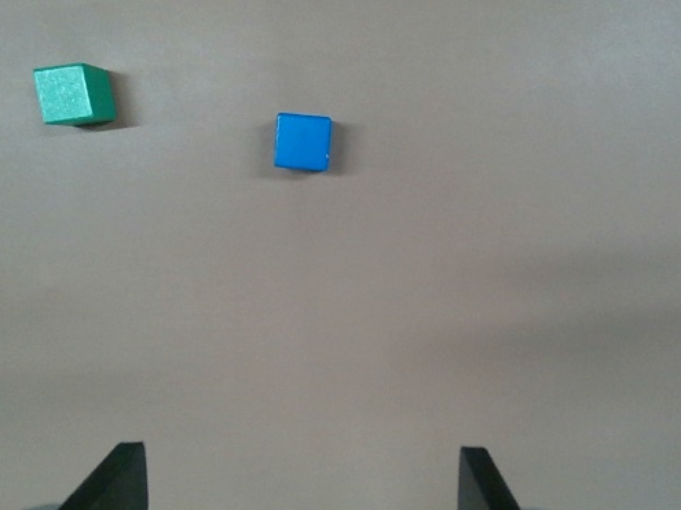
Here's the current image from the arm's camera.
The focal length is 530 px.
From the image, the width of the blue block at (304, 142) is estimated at 52 mm.
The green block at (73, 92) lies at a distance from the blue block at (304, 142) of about 219 mm.
